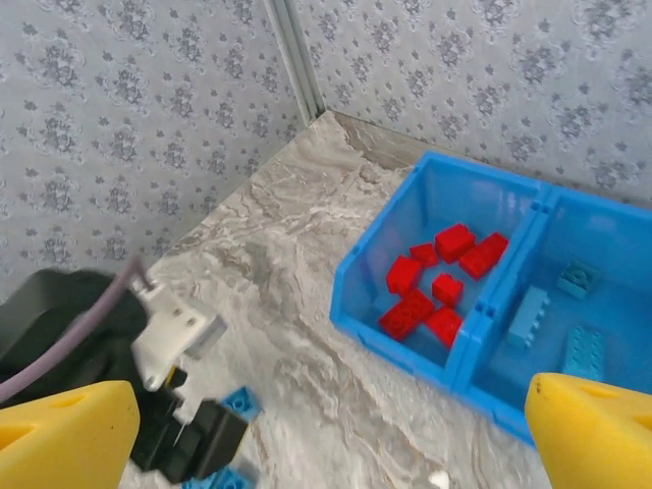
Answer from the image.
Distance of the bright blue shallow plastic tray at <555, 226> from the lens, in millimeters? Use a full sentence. Looking through the camera, the bright blue shallow plastic tray at <555, 226> is about 447 mm away.
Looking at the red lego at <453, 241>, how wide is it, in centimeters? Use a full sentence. From the image, the width of the red lego at <453, 241> is estimated at 4.8 cm.
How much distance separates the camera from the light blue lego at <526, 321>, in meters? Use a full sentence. The light blue lego at <526, 321> is at a depth of 0.424 m.
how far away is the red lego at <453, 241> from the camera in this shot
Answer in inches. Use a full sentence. The range from the camera to the red lego at <453, 241> is 19.9 in.
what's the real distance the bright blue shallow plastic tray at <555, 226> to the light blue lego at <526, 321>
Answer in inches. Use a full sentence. The distance of the bright blue shallow plastic tray at <555, 226> from the light blue lego at <526, 321> is about 4.5 in.
